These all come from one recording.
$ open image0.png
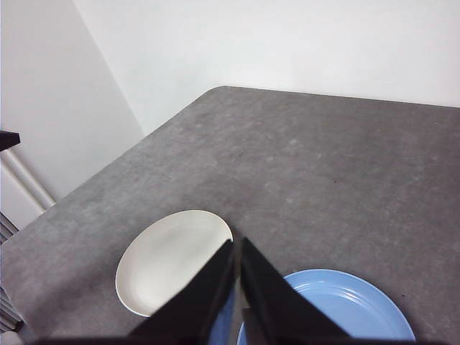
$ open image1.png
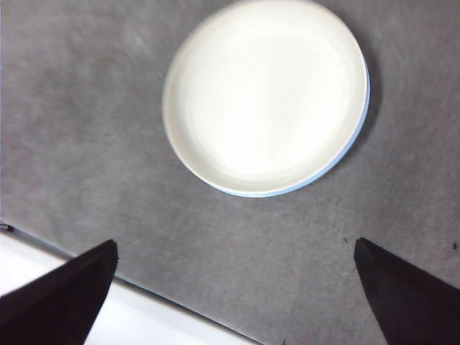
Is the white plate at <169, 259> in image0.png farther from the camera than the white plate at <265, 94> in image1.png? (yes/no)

Yes

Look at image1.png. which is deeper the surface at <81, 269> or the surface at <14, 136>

The surface at <14, 136>

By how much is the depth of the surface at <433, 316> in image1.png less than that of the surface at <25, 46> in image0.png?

1094 mm

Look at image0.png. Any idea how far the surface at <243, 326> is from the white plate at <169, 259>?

196 mm

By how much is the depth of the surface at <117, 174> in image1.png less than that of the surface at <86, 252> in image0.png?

232 mm

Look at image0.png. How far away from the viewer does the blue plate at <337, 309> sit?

411 mm

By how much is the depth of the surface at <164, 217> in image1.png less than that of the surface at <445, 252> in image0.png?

74 mm

